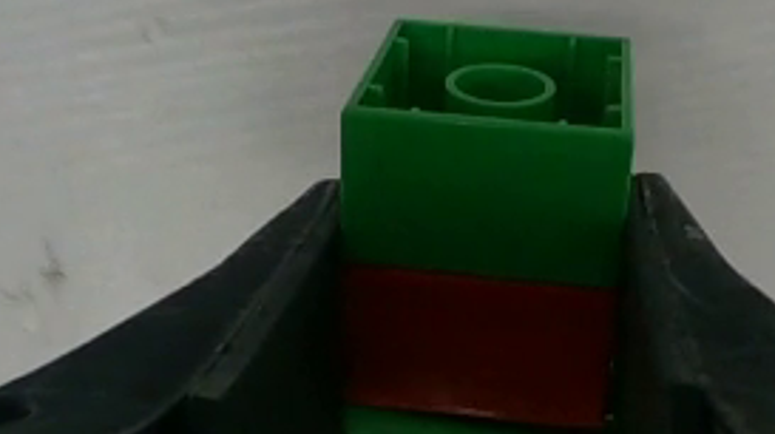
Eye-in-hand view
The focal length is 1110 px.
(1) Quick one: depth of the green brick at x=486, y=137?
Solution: 11.8cm
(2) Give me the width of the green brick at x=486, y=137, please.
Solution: 3.1cm
